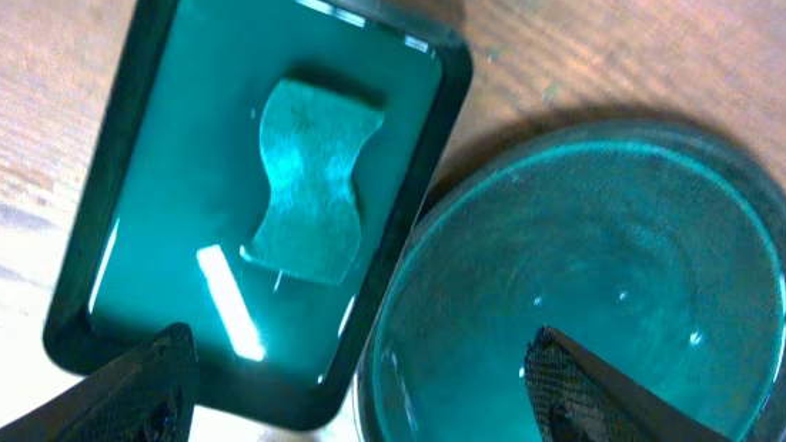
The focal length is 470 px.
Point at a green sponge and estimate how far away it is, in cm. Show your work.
Location: (320, 126)
Endpoints: (293, 275), (327, 90)
Size in pixels = sqrt((327 - 293)^2 + (275 - 90)^2) = 188 px
Physical size: about 11.8 cm
Distance from the camera = focal length * physical size / size in pixels = 470 * 11.8 / 188 = 29.5 cm
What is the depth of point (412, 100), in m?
0.309
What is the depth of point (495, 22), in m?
0.308
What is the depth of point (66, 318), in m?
0.288
